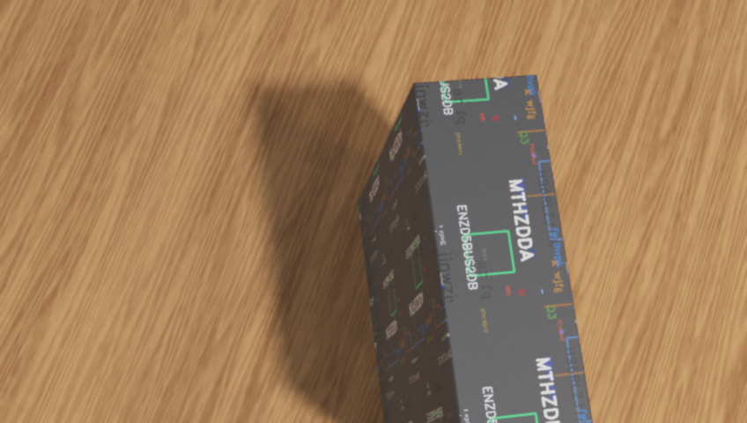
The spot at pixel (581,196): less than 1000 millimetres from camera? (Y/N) Y
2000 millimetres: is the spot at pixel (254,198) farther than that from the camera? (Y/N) N
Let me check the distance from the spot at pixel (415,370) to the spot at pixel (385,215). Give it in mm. 95 millimetres
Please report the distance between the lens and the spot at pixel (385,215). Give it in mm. 656 millimetres
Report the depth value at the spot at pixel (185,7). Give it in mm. 774 millimetres
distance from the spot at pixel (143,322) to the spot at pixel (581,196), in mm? 293 millimetres
